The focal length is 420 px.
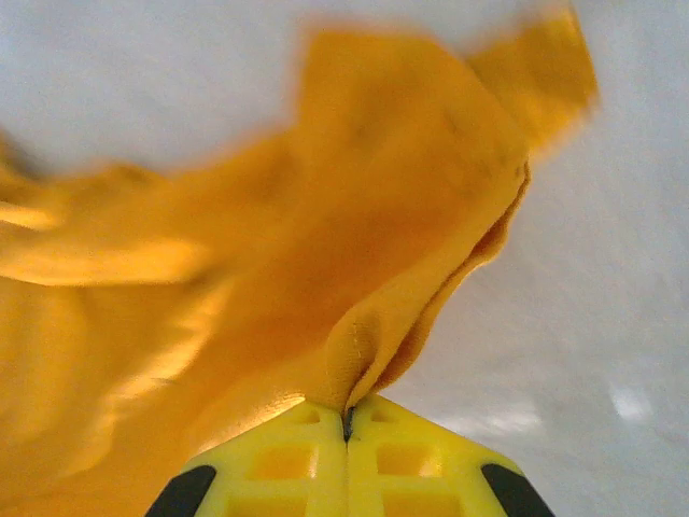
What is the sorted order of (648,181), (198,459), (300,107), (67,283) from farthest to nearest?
1. (67,283)
2. (300,107)
3. (648,181)
4. (198,459)

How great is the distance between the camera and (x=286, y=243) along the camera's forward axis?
0.225m

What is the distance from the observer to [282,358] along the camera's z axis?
23.2 cm

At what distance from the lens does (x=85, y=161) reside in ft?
0.849

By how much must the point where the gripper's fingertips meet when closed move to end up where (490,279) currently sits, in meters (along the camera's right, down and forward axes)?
(0.072, -0.026, 0.112)

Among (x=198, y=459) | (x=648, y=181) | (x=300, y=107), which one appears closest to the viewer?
(x=198, y=459)

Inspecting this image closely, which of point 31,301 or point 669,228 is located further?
point 31,301

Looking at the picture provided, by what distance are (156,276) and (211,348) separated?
0.175ft

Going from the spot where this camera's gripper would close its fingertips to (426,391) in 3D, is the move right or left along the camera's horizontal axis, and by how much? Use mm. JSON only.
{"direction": "right", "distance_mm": 45}

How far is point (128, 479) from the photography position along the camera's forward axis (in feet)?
0.919

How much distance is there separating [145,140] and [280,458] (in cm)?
22.5

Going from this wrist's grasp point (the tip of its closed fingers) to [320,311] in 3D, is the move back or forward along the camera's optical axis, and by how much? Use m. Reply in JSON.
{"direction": "forward", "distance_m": 0.134}

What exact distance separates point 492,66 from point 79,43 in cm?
23.0

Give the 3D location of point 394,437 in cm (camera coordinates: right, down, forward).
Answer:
(0.9, 3.0, 7.1)

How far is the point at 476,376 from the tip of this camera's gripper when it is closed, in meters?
0.143

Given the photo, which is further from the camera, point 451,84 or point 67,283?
point 67,283

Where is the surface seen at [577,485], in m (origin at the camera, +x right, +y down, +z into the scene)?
(0.121, 0.114, 0.212)

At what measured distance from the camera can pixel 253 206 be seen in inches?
8.92

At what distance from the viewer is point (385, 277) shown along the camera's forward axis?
0.697 ft

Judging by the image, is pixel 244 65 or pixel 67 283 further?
pixel 67 283

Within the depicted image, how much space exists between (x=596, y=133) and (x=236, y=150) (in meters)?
0.173

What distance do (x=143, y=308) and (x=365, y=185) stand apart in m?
0.157

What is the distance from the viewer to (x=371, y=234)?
0.212 m

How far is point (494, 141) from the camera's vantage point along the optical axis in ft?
0.611

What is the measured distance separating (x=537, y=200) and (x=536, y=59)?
0.060 m

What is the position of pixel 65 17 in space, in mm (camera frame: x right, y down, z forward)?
(-159, -140, 243)

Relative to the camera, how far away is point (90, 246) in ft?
0.808
